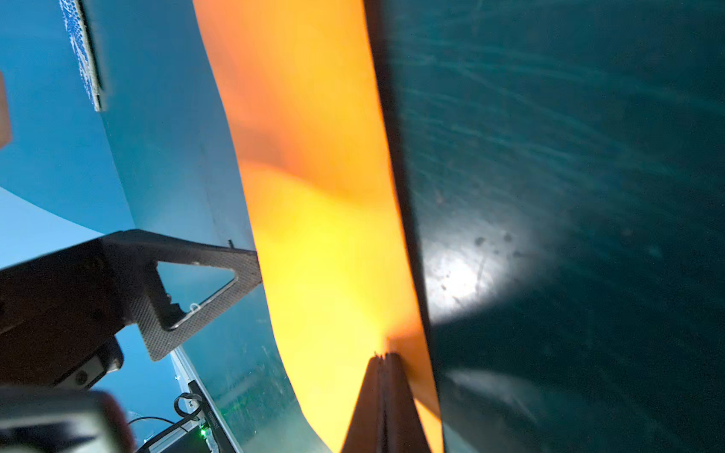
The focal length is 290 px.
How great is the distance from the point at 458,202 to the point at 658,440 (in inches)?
2.04

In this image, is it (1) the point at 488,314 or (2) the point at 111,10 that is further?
(2) the point at 111,10

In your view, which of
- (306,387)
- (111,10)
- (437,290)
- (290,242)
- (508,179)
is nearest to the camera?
(508,179)

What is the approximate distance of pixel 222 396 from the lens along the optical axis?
1.126 feet

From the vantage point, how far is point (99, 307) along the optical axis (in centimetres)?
14.9

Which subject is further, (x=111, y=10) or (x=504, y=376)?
(x=111, y=10)

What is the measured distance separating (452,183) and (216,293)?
0.14 m

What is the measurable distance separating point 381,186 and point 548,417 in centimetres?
6.2

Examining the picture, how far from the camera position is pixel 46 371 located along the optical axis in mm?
134

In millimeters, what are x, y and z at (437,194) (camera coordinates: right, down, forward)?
(18, -7, 65)

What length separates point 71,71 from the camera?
17.86 inches

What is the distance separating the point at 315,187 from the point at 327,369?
0.08m

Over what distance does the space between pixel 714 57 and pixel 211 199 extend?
8.10 inches

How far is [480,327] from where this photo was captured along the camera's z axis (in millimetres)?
68

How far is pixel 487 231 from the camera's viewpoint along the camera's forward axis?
59 mm

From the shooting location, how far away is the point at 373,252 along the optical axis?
0.281 feet

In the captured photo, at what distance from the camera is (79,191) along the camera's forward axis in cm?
50.8

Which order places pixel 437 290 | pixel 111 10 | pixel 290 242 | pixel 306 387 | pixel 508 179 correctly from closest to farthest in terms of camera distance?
pixel 508 179, pixel 437 290, pixel 290 242, pixel 306 387, pixel 111 10

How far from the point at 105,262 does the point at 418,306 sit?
157mm

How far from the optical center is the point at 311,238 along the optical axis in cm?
10.9

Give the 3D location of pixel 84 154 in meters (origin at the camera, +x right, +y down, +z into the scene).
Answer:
(-0.457, -0.112, 0.495)

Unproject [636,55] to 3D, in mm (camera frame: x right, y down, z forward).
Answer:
(38, -22, 36)

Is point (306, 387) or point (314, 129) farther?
point (306, 387)
